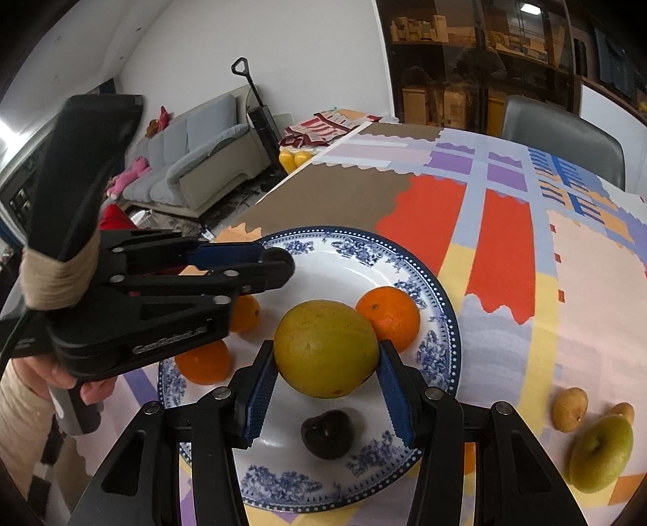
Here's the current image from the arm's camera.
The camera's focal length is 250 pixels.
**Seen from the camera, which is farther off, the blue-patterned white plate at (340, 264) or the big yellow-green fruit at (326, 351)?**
The blue-patterned white plate is deeper.

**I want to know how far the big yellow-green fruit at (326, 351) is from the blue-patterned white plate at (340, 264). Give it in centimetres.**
Roughly 11.3 centimetres in a straight line.

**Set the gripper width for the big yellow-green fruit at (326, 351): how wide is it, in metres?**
roughly 0.045 metres

